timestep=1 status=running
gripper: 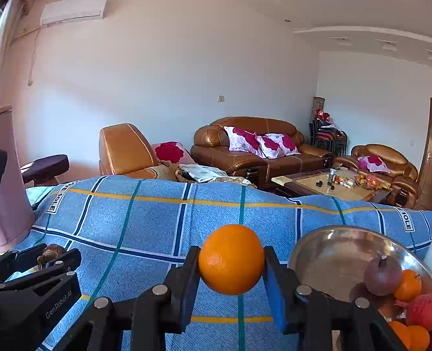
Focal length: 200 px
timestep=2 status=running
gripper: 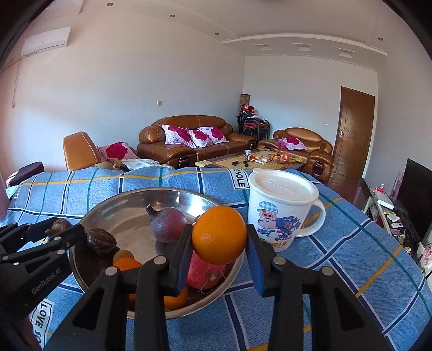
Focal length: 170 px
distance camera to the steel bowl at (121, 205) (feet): 0.8
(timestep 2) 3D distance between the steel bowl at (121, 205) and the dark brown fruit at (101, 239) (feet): 0.3
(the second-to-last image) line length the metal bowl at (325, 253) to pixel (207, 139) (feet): 7.6
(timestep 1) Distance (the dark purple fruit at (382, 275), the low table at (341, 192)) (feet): 4.7
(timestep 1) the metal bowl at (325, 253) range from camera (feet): 0.7
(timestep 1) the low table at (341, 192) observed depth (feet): 4.3
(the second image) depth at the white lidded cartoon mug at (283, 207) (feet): 0.6
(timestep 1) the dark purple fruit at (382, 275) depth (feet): 0.5
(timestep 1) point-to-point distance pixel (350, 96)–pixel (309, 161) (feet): 7.0
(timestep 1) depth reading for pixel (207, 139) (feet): 8.0
